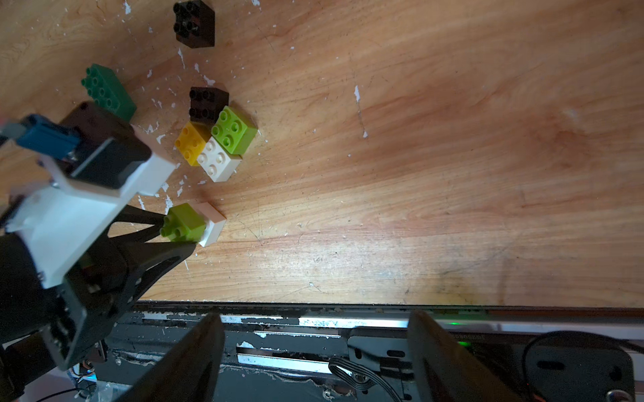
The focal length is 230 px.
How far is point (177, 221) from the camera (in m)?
0.222
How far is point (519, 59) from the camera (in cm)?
15.7
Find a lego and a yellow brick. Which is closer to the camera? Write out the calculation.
Lego: pixel (101, 82), depth: about 26.4 cm
Yellow brick: pixel (193, 138), depth: about 23.4 cm
Comparison: 23.4 < 26.4
Closer to the camera: yellow brick
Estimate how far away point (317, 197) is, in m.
0.217
